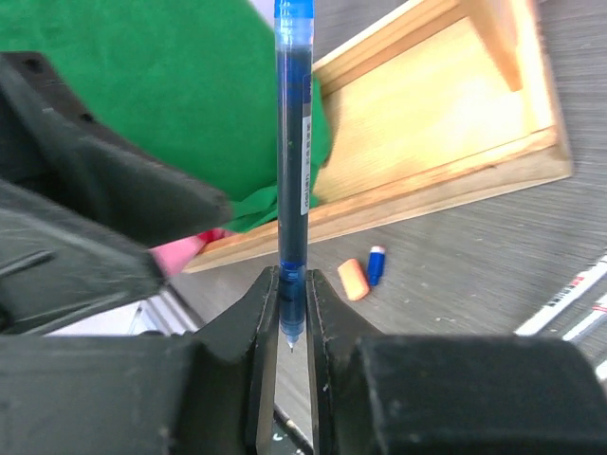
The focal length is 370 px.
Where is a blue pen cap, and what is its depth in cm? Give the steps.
Position in the image: (377, 251)
Endpoints: (374, 286), (377, 247)
Span in pixels = √((377 - 374)² + (286 - 247)²) = 39 px
True span ≈ 3.9 cm
Distance from the camera = focal length × true span / span in pixels = 370 × 3.9 / 39 = 37.0 cm
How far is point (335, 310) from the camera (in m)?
0.10
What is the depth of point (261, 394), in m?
0.07
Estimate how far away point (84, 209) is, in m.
0.17
